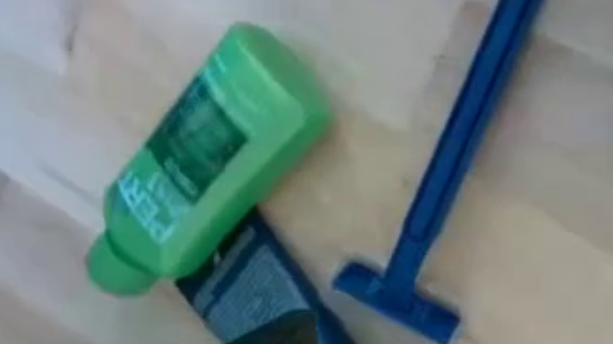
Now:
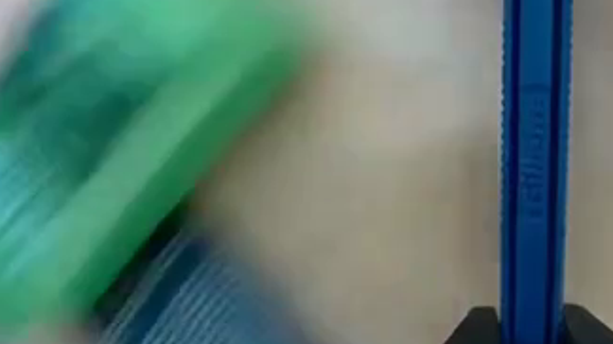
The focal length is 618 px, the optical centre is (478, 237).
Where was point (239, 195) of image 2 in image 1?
[289, 205]
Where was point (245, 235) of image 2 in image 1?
[291, 231]
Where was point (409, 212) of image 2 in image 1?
[393, 218]
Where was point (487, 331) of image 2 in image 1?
on the gripper
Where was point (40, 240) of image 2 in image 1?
[172, 227]
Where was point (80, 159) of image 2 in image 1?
[201, 180]
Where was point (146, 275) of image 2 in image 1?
[229, 254]
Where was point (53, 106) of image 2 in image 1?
[189, 149]
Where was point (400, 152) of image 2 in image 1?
[388, 181]
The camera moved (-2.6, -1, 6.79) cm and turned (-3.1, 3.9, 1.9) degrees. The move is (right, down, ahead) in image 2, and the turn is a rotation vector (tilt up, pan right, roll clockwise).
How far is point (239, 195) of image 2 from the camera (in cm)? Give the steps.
Same point in image 1: (289, 205)
Lens distortion: small
Corrected for the turn = (289, 205) rotated by (3.1, -3.9, -1.9) degrees = (240, 177)
Shift in y = 177 - 195 = -18 px
Pixels from centre = 177 - 237 = -60 px
Depth = (focal length × move down - pixels from centre × move ahead) / shift = (618 × (-1) - (-60) × 6.79) / (-18) = (-618 - (-407.4)) / (-18) = -210.6 / (-18) = 11.7 cm
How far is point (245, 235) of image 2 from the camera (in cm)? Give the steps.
Same point in image 1: (291, 231)
Lens distortion: small
Corrected for the turn = (291, 231) rotated by (3.1, -3.9, -1.9) degrees = (243, 204)
Shift in y = 204 - 235 = -31 px
Pixels from centre = 204 - 237 = -33 px
Depth = (focal length × move down - pixels from centre × move ahead) / shift = (618 × (-1) - (-33) × 6.79) / (-31) = (-618 - (-224.07)) / (-31) = -393.93 / (-31) = 12.7 cm
